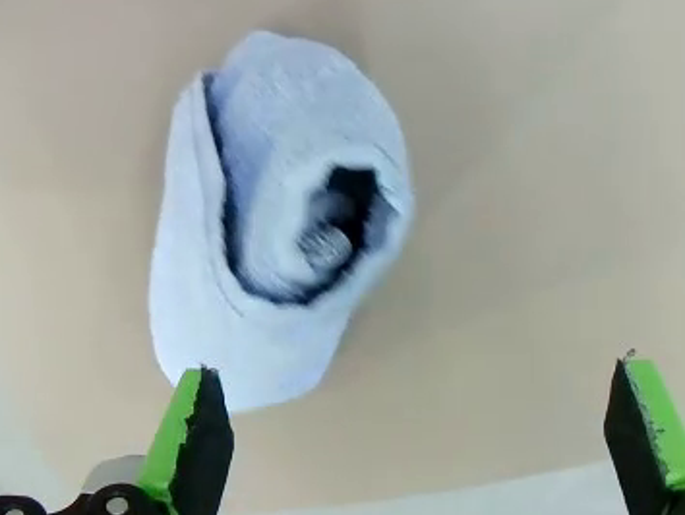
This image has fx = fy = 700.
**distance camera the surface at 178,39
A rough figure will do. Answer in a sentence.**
The distance from the camera to the surface at 178,39 is 30 centimetres.

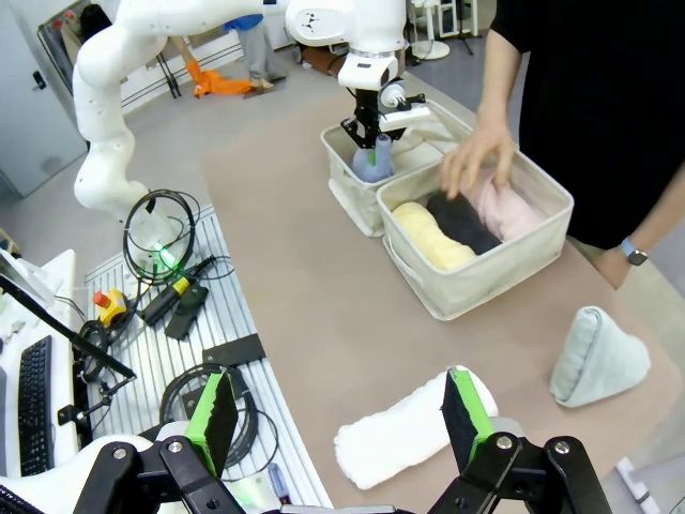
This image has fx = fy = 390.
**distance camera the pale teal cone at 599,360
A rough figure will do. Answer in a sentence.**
The distance from the camera to the pale teal cone at 599,360 is 41 centimetres.

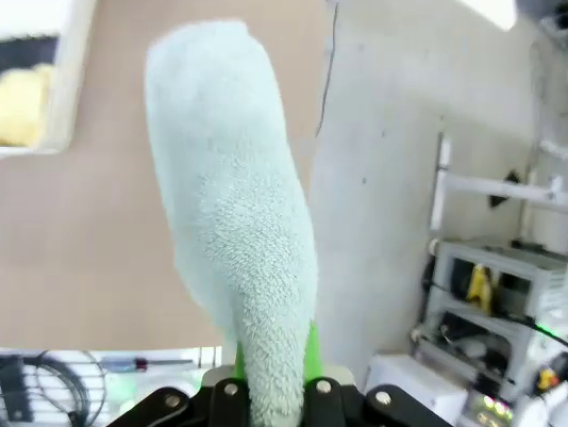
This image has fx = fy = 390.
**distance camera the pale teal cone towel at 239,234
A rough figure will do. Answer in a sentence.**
The distance from the camera to the pale teal cone towel at 239,234 is 13 centimetres.

